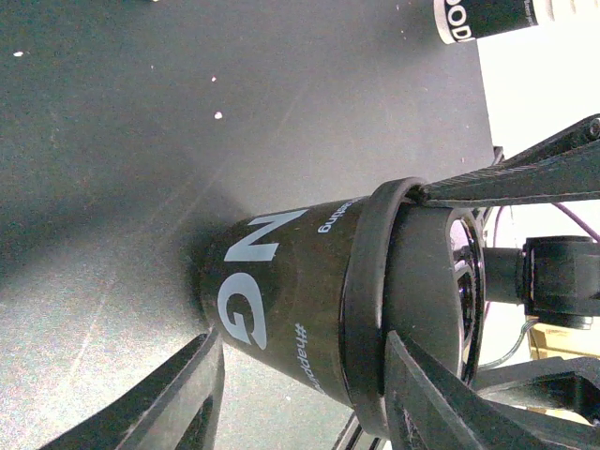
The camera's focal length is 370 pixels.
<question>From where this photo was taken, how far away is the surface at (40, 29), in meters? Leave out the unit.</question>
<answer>0.124</answer>
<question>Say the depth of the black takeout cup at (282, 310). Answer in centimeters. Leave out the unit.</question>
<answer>12.0</answer>
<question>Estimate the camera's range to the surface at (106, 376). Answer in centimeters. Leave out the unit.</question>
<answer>13.9</answer>
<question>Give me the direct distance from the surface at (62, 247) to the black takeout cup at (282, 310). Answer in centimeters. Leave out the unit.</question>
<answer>8.1</answer>
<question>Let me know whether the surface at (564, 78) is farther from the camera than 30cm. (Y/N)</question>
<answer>Y.</answer>
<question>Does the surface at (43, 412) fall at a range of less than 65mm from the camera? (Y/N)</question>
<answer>N.</answer>
